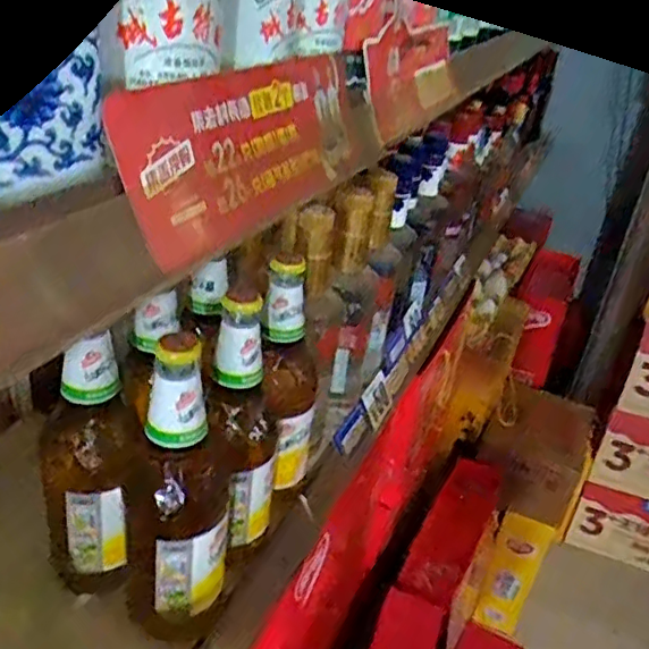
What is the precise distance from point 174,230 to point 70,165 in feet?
0.141

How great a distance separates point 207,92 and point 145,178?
58 millimetres

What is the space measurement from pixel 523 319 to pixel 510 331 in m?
0.120

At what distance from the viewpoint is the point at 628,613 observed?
1499 millimetres

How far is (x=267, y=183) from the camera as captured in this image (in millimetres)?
312

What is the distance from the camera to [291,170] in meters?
0.333

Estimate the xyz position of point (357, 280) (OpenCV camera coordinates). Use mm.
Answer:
(35, -46, 690)

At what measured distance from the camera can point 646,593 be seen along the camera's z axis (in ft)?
5.133

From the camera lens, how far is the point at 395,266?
75.9cm

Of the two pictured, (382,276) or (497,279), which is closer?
(382,276)

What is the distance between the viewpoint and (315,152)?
36.2cm

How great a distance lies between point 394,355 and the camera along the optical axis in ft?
2.682

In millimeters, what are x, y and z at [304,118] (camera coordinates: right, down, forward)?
(-11, -110, 352)

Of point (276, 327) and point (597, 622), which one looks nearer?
point (276, 327)

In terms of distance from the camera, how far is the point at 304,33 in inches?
14.40

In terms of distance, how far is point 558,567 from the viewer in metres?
1.562

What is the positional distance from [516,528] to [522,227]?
2.293 feet

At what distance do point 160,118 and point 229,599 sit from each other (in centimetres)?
41.8

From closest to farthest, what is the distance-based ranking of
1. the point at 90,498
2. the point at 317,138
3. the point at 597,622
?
the point at 317,138
the point at 90,498
the point at 597,622

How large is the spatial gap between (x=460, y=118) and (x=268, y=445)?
616 mm

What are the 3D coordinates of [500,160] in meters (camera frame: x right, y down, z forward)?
(0.436, -0.405, 1.635)

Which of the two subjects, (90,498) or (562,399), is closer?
(90,498)

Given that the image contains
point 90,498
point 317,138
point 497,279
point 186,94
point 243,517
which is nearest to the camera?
point 186,94
